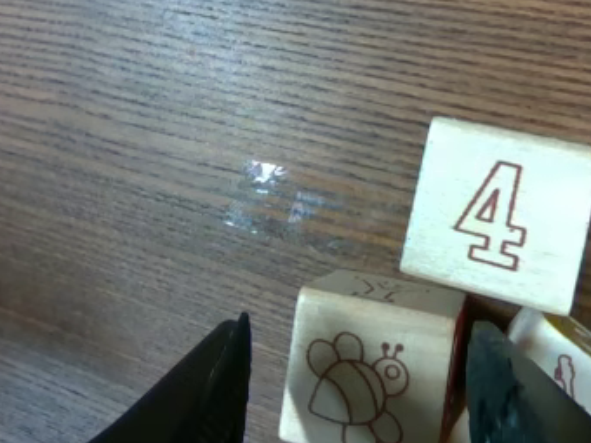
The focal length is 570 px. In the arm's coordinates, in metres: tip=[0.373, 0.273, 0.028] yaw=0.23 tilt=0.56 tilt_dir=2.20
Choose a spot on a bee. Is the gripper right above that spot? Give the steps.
Bee: at (355, 353)
Going straight down, the gripper lands at: (367, 335)
Error right in the image: about -0.003 m
Error up in the image: about -0.002 m
Image right, in the arm's axes = (cos(yaw), sin(yaw)) = (cos(0.23), sin(0.23)) = (0.974, 0.228)
Image up, in the arm's axes = (-sin(yaw), cos(yaw)) = (-0.228, 0.974)
Move = error right * image right + error up * image up = -0.003 * (0.974, 0.228) + (-0.002) * (-0.228, 0.974) = (-0.002, -0.003) m
Target = tip + move = (0.373, 0.273) + (-0.002, -0.003) = (0.371, 0.270) m
Distance to move = sqrt((-0.002)^2 + (-0.003)^2) = 0.004 m
Lined up (within 0.02 m)? 0.004 < 0.02, so yes
